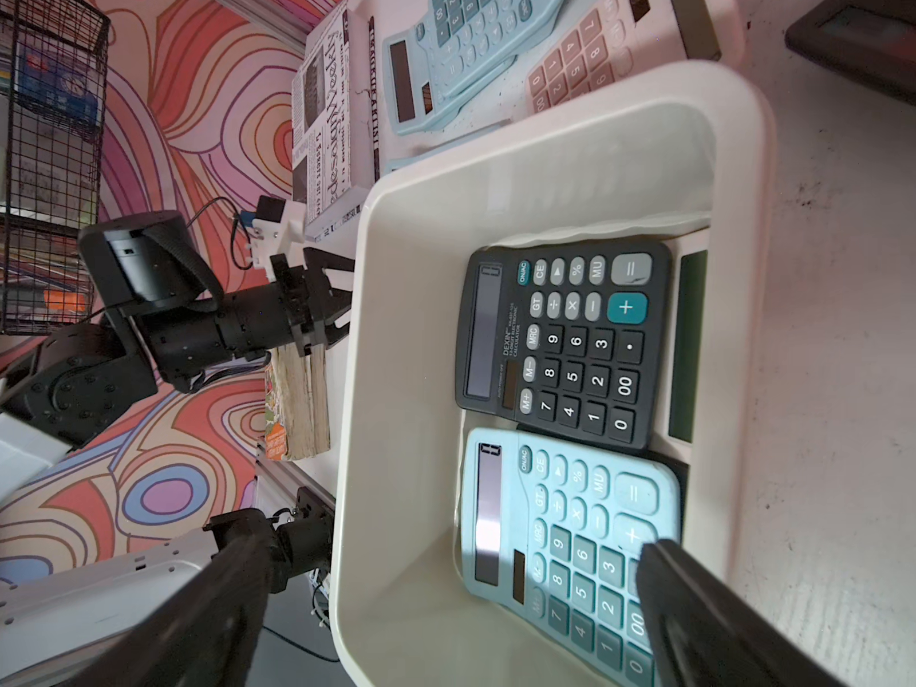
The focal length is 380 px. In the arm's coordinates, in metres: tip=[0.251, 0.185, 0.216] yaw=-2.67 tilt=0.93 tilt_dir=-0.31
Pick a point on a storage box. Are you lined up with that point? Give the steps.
Storage box: at (754, 297)
Going straight down, the gripper lands at: (661, 475)
Error right in the picture: about 0.056 m
Error up in the picture: about 0.065 m
Picture right, in the arm's axes = (cos(yaw), sin(yaw)) = (cos(-2.67), sin(-2.67)) = (-0.891, -0.454)
Picture up, in the arm's axes = (-sin(yaw), cos(yaw)) = (0.454, -0.891)
Move = error right * picture right + error up * picture up = 0.056 * (-0.891, -0.454) + 0.065 * (0.454, -0.891) = (-0.020, -0.083) m
Target = tip + move = (0.251, 0.185) + (-0.020, -0.083) = (0.231, 0.102) m
Distance to move = sqrt((-0.020)^2 + (-0.083)^2) = 0.085 m
Lined up (within 0.02 m)? 0.085 >= 0.02, so no
